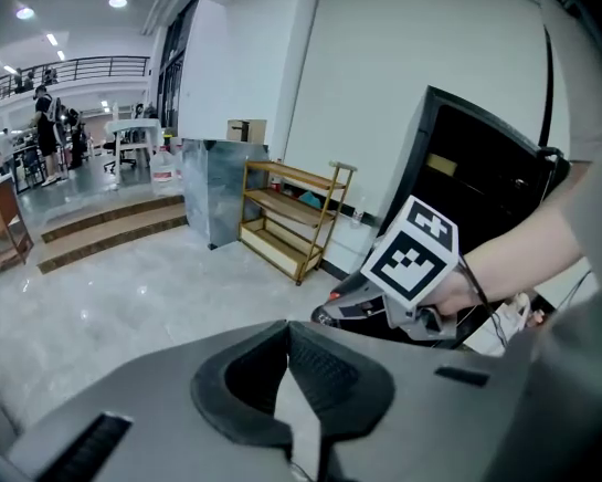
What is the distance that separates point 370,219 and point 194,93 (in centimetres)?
286.2

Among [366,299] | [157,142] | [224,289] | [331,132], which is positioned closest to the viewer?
[366,299]

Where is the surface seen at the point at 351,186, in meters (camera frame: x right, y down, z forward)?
(0.376, -0.399, 1.179)

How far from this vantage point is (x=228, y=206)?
3.885 ft

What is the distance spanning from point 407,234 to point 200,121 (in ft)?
8.85

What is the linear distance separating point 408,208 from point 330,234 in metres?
1.05

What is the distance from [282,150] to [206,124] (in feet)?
4.32

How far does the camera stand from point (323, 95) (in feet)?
3.42

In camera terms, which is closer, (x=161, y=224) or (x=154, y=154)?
(x=161, y=224)

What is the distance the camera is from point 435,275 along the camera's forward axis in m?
0.13

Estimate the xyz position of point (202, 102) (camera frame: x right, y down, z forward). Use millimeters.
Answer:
(-1268, -1855, 1607)

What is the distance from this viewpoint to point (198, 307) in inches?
31.82

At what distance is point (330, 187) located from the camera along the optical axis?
82.9cm

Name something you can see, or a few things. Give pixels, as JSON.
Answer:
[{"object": "fridge", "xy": [475, 182]}]

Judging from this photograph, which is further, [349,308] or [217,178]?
[217,178]

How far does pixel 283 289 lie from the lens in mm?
1093

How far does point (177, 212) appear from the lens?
1.44 metres

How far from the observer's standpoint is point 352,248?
1156 millimetres
